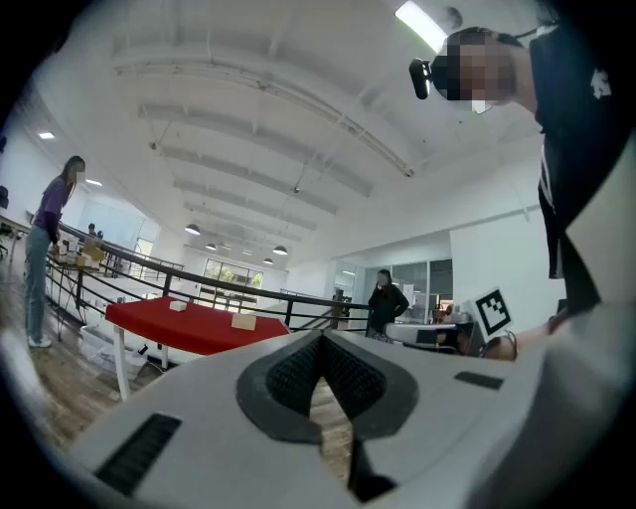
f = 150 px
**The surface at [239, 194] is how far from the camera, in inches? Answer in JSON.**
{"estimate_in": 186.6}

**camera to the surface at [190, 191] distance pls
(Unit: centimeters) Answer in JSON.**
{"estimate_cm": 415.8}

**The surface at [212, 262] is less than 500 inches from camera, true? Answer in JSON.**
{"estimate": true}

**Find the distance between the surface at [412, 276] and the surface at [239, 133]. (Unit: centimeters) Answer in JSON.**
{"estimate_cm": 556.9}

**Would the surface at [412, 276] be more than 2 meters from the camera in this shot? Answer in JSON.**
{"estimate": true}

